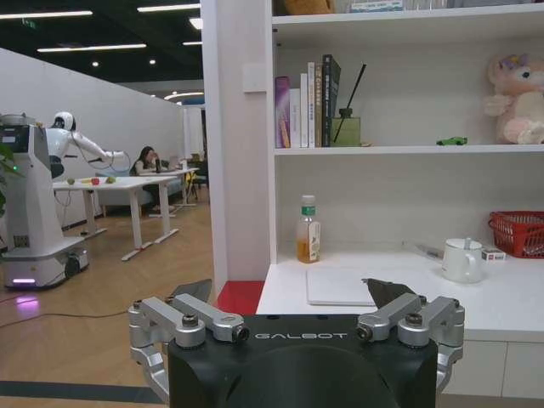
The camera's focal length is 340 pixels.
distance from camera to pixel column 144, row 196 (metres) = 5.27
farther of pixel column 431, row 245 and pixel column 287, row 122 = pixel column 431, row 245
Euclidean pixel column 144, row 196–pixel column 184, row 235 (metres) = 1.57
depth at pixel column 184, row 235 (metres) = 4.13
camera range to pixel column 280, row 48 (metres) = 1.09
